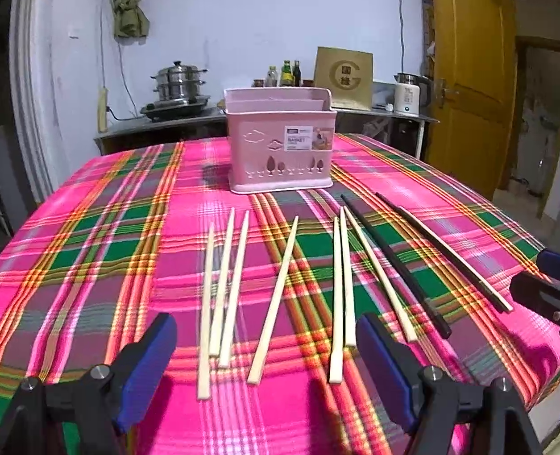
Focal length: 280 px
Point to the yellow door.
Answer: column 467, row 70
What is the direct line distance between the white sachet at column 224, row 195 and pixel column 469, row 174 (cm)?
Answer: white sachet not found
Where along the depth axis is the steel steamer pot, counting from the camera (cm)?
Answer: roughly 122.2 cm
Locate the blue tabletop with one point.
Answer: not in the image
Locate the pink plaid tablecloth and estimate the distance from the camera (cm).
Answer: column 90, row 248, 25.1 cm
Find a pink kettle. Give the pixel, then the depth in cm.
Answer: not visible
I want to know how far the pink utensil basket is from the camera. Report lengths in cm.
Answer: roughly 35.3 cm
